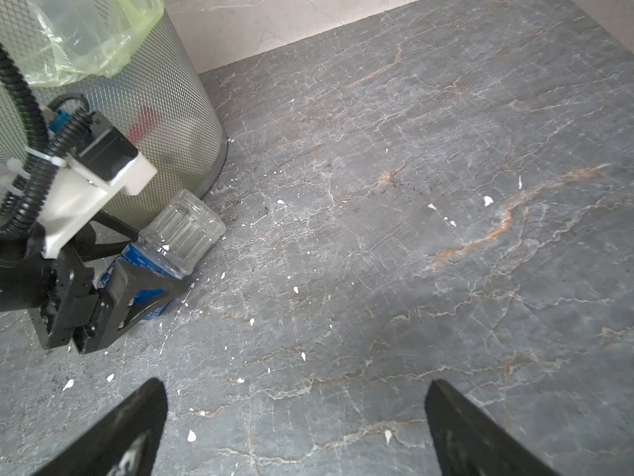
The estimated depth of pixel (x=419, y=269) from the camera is 9.5 inches.
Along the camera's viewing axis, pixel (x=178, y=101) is 11.4 inches out.
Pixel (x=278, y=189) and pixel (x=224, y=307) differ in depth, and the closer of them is pixel (x=224, y=307).
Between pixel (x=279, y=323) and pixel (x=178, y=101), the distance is 10.0 inches.
